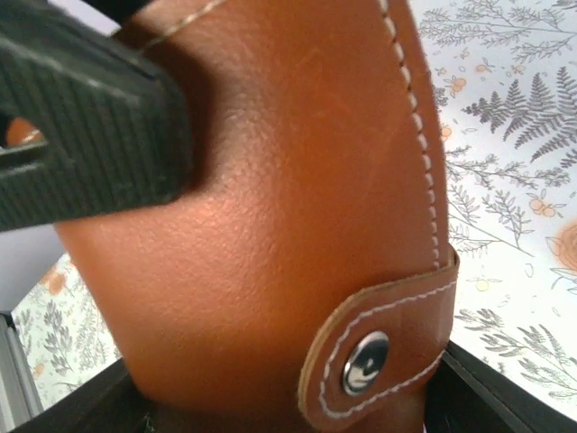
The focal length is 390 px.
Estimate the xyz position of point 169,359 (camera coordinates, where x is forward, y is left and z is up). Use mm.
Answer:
(64, 20, -24)

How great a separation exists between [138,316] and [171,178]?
0.026 meters

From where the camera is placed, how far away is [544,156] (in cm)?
31.1

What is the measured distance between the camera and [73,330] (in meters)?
0.448

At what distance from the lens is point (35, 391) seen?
17.38 inches

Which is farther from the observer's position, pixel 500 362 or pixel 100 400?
pixel 500 362

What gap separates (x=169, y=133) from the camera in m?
0.045

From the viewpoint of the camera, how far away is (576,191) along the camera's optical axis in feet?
0.946

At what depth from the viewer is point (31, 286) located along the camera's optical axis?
56.1 centimetres

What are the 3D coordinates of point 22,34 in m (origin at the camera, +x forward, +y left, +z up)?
(0.040, 0.027, 0.019)

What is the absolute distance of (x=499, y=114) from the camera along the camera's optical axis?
1.131 ft

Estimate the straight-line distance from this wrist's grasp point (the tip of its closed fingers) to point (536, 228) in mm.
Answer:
269

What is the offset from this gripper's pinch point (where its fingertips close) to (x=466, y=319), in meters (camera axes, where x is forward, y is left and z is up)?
(0.186, -0.128, -0.041)

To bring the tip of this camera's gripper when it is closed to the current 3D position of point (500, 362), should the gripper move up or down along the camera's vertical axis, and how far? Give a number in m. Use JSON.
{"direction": "down", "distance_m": 0.065}

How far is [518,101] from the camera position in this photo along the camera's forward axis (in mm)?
342

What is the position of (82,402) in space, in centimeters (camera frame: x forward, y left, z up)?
(6.2, 3.3, -3.0)

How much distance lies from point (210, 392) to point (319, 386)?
0.063 feet

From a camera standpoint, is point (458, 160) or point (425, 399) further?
point (458, 160)

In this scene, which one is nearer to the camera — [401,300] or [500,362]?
[401,300]

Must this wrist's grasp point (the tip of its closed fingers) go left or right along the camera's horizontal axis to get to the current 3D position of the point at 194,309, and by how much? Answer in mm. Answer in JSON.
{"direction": "left", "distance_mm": 17}

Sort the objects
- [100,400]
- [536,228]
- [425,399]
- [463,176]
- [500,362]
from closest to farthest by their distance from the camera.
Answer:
[100,400], [425,399], [500,362], [536,228], [463,176]

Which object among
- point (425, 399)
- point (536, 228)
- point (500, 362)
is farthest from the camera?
point (536, 228)

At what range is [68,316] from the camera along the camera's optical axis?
463mm

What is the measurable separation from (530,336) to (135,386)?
0.274 metres

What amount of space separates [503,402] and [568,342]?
0.247 meters

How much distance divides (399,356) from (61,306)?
0.515 m
